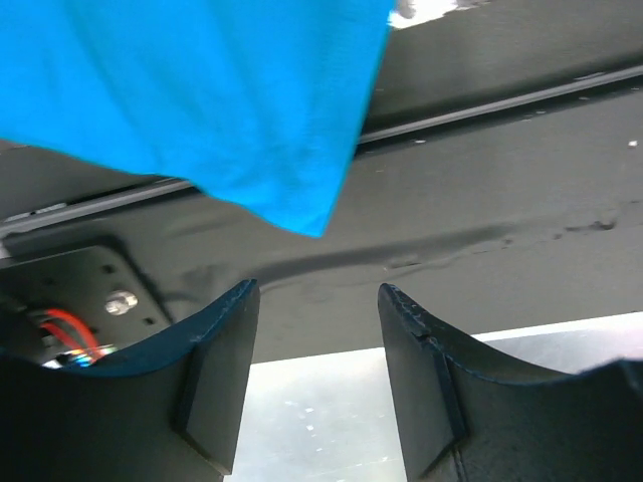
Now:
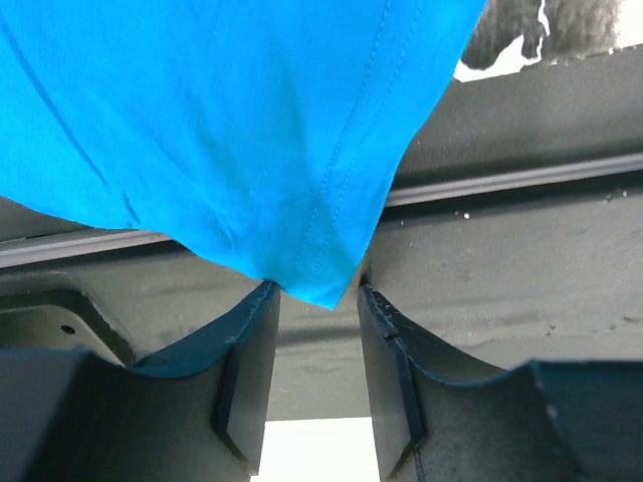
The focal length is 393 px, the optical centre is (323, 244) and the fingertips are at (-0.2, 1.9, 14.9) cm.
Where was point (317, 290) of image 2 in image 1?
[306, 219]
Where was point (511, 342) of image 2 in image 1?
[476, 259]
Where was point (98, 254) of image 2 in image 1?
[132, 205]
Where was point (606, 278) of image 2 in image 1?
[543, 191]
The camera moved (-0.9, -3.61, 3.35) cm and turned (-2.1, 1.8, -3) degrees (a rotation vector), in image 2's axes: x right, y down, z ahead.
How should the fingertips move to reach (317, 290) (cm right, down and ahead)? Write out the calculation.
In image 1: (306, 219)
Lens distortion: small
With the camera's turn undone = (306, 219) rotated by (2.1, -1.8, 3) degrees = (295, 203)
Parallax in y = 203 - 290 = -87 px
Pixels from centre = 203 - 244 = -41 px
Depth = (focal length * move down - pixels from centre * move ahead) / parallax = (393 * (-3.61) - (-41) * 3.35) / (-87) = (-1418.73 - (-137.35)) / (-87) = -1281.38 / (-87) = 14.7 cm
Right of the camera = (x - centre x) * depth / focal length = (317 - 323) * 14.7 / 393 = -0.2 cm
Down from the camera = (y - centre y) * depth / focal length = (290 - 244) * 14.7 / 393 = 1.7 cm
From the fingertips = (right, down, depth) - fingertips = (-0.2, 1.7, 14.7) - (-0.2, 1.9, 14.9) = (0.0, -0.2, -0.2) cm
Between the fingers? yes
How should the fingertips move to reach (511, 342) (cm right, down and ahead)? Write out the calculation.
In image 1: (476, 259)
Lens distortion: small
With the camera's turn undone = (476, 259) rotated by (2.1, -1.8, 3) degrees = (461, 252)
Parallax in y = 252 - 342 = -90 px
Pixels from centre = 252 - 244 = 8 px
Depth = (focal length * move down - pixels from centre * move ahead) / parallax = (393 * (-3.61) - 8 * 3.35) / (-90) = (-1418.73 - 26.8) / (-90) = -1445.53 / (-90) = 16.1 cm
Right of the camera = (x - centre x) * depth / focal length = (511 - 323) * 16.1 / 393 = 7.7 cm
Down from the camera = (y - centre y) * depth / focal length = (342 - 244) * 16.1 / 393 = 4.0 cm
From the fingertips = (right, down, depth) - fingertips = (7.7, 4.0, 16.1) - (-0.2, 1.9, 14.9) = (7.9, 2.1, 1.2) cm
Between the fingers? no
